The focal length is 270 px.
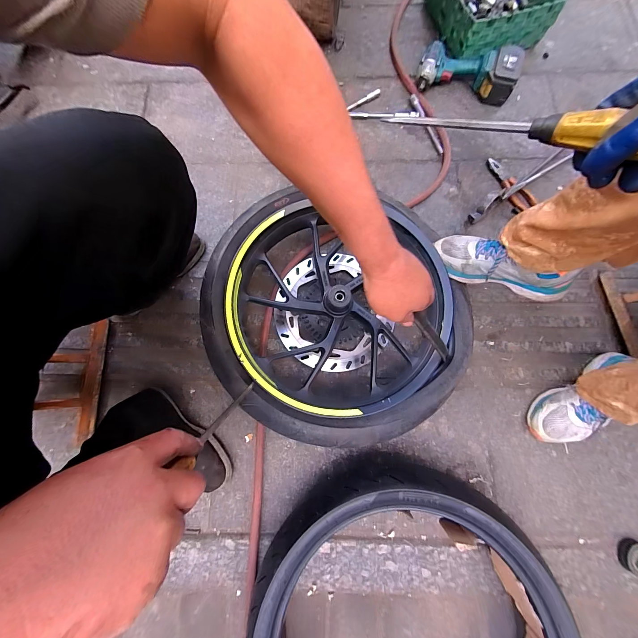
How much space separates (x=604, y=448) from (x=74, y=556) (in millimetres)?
895

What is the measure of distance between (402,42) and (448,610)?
4.962 ft

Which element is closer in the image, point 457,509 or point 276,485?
point 457,509

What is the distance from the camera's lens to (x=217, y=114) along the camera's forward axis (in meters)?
0.817

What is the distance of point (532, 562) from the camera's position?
0.444 meters

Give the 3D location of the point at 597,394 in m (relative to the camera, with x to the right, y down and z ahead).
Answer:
(0.525, 0.143, 0.507)

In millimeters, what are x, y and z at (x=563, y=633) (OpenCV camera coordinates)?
(379, 488, 418)

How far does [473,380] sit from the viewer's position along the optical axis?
0.622 metres

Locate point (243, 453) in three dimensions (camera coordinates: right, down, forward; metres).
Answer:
(-0.169, 0.301, 0.603)

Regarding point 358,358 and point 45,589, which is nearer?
point 45,589

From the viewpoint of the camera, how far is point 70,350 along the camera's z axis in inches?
25.84

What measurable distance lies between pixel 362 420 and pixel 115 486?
405 mm

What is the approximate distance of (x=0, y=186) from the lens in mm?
271

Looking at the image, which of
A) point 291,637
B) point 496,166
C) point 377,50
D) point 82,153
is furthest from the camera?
point 377,50

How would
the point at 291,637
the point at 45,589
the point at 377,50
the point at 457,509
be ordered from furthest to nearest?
1. the point at 377,50
2. the point at 291,637
3. the point at 457,509
4. the point at 45,589

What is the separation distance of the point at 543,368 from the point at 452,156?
23.79 inches

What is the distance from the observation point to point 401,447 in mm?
598

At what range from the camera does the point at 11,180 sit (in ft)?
0.894

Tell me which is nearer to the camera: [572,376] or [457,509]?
[457,509]

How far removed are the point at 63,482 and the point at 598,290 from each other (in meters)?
0.994

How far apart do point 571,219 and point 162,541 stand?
0.584 metres

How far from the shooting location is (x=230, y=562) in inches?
22.10

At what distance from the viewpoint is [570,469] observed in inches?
23.10
